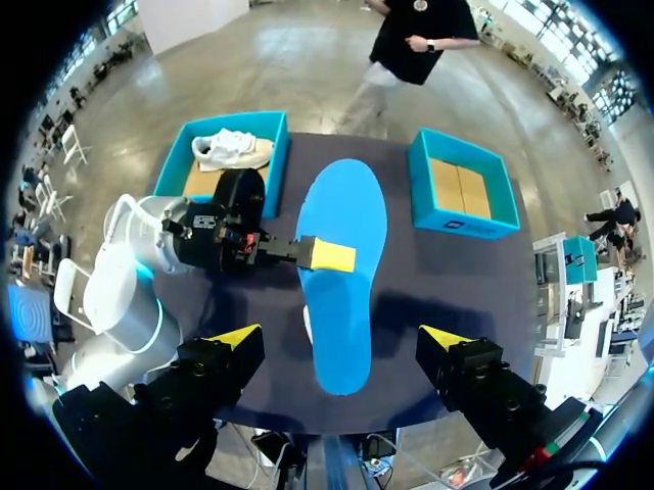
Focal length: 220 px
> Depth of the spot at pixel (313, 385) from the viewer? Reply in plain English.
Roughly 50 centimeters from the viewpoint.
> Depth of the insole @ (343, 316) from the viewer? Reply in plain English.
Roughly 20 centimeters from the viewpoint.
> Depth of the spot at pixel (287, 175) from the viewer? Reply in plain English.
Roughly 63 centimeters from the viewpoint.
